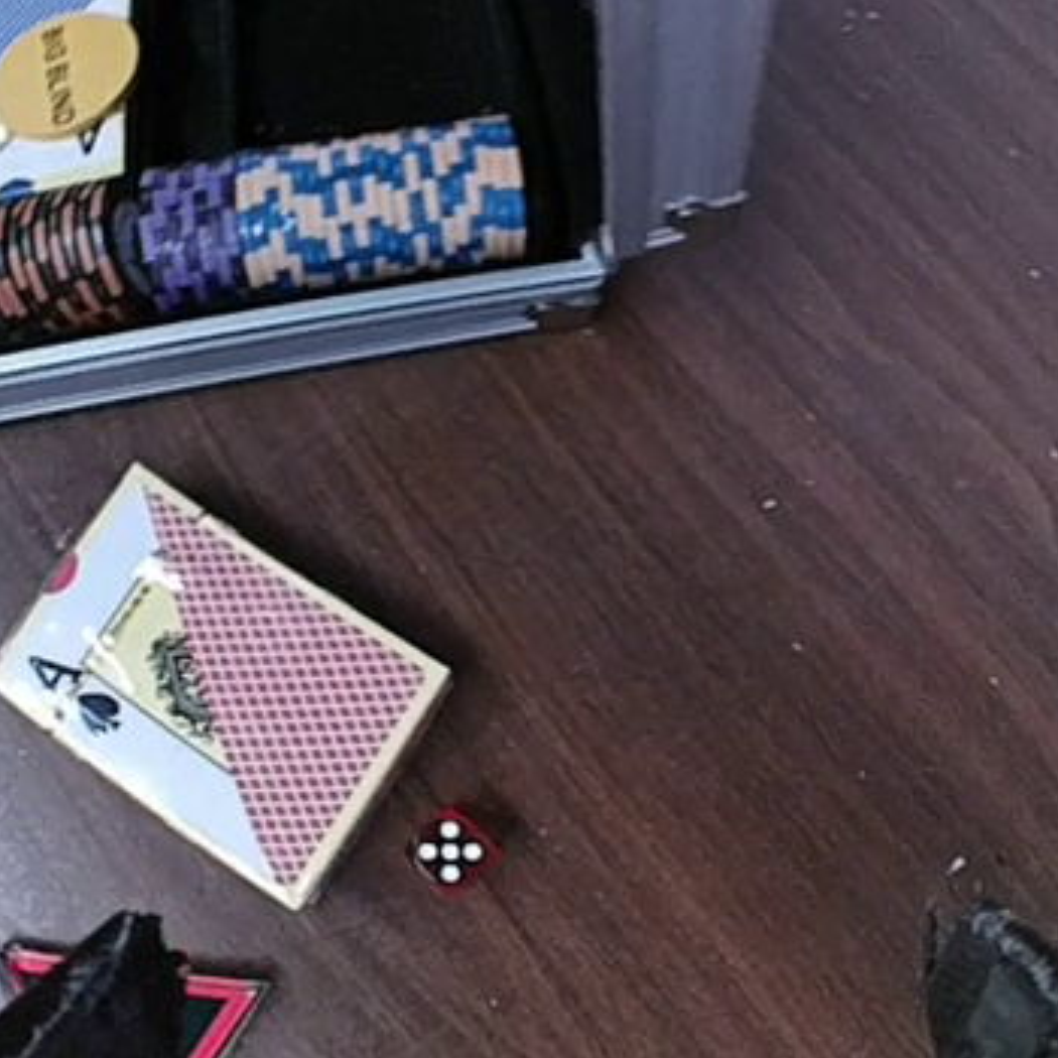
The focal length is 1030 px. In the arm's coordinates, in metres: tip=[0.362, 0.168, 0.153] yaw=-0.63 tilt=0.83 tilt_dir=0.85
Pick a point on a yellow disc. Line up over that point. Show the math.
Yellow disc: at (64, 71)
Where the gripper would land: (503, 909)
Offset right in the picture ≈ -0.128 m
Offset up in the picture ≈ 0.214 m
Picture right, in the arm's axes = (cos(yaw), sin(yaw)) = (cos(-0.63), sin(-0.63)) = (0.808, -0.589)
Picture up, in the arm's axes = (-sin(yaw), cos(yaw)) = (0.589, 0.808)
Move = offset right * picture right + offset up * picture up = -0.128 * (0.808, -0.589) + 0.214 * (0.589, 0.808) = (0.023, 0.248) m
Target = tip + move = (0.362, 0.168) + (0.023, 0.248) = (0.385, 0.416) m
Distance to move = sqrt(0.023^2 + 0.248^2) = 0.249 m
Lined up already (within 0.02 m)? 0.249 >= 0.02, so no
